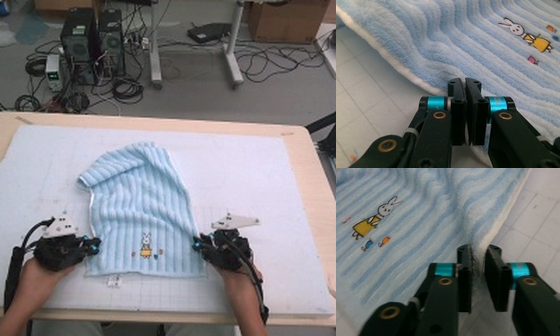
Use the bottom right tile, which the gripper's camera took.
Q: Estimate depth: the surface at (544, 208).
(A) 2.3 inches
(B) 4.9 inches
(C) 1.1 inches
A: B
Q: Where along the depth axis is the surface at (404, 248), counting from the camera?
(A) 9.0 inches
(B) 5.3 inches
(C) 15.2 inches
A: B
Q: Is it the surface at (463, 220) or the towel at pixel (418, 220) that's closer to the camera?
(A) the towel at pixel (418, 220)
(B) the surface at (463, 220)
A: B
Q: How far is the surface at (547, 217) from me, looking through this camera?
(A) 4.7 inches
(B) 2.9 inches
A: A
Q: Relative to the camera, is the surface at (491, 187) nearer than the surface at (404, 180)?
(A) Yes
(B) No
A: A
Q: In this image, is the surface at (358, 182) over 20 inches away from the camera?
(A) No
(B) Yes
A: A
